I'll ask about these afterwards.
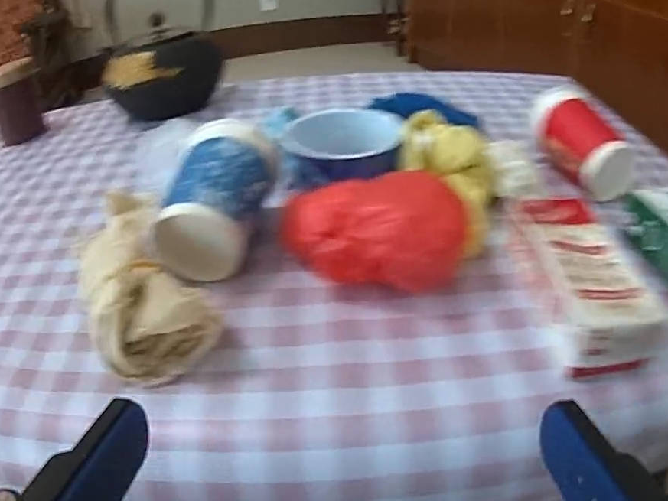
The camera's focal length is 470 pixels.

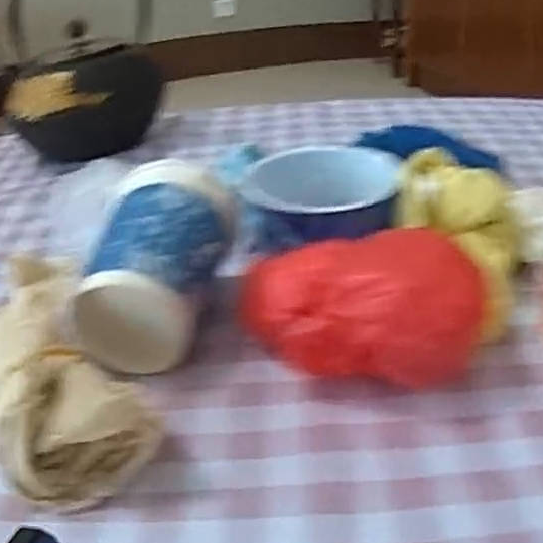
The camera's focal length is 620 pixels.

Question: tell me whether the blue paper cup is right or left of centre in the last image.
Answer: left

